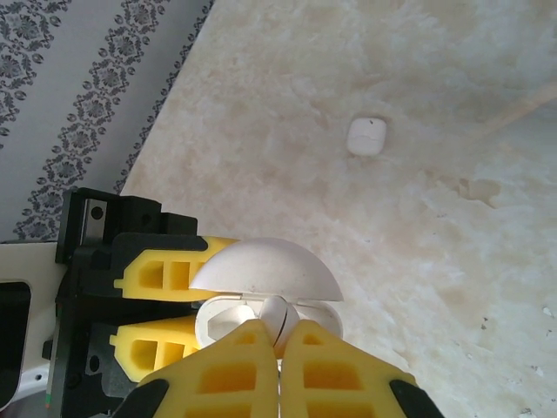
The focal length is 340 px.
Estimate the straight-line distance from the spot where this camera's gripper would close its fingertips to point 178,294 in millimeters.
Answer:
48

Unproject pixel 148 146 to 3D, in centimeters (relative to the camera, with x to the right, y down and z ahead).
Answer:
(-23.4, -11.8, 61.3)

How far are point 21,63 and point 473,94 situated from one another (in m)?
0.602

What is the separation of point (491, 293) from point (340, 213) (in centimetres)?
17.9

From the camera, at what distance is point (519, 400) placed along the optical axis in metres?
0.311

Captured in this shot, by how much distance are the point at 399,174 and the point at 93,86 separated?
0.514 metres

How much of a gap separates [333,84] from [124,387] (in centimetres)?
42.8

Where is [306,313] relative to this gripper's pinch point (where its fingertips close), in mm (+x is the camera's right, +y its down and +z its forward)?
(8, -5, 10)

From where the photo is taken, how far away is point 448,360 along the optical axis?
342mm

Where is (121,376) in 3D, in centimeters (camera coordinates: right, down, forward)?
(-6.2, 6.5, 13.4)

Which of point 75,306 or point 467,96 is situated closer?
point 75,306

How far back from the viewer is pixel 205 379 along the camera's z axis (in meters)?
0.068

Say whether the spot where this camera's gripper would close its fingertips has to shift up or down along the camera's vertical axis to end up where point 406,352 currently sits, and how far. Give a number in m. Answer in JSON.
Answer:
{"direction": "down", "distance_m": 0.113}

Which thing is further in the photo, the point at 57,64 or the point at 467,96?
the point at 57,64

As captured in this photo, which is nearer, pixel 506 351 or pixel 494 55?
pixel 506 351

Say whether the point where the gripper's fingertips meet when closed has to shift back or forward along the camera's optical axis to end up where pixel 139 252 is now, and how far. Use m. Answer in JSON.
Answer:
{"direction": "forward", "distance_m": 0.039}

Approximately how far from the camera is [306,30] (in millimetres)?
498

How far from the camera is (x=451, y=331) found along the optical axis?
34.6cm

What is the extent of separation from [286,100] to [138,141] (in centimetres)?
35.0

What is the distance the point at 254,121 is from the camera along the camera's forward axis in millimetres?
512

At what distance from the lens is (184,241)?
0.416 ft

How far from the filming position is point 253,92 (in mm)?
522

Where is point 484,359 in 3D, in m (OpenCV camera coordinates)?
(0.200, 0.142, 0.329)

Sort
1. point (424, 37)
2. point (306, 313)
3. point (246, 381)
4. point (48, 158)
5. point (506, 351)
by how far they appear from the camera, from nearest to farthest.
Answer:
1. point (246, 381)
2. point (306, 313)
3. point (506, 351)
4. point (424, 37)
5. point (48, 158)

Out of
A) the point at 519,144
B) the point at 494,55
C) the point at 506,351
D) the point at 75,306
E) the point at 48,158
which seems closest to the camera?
the point at 75,306

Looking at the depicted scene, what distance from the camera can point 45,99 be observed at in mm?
528

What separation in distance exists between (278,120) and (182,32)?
32.8 centimetres
